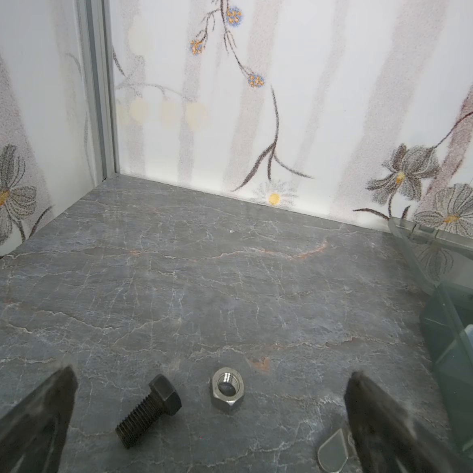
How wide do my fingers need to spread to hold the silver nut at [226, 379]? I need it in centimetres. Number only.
2.4
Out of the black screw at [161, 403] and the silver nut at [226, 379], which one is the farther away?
silver nut
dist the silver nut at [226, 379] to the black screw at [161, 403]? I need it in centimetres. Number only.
5.2
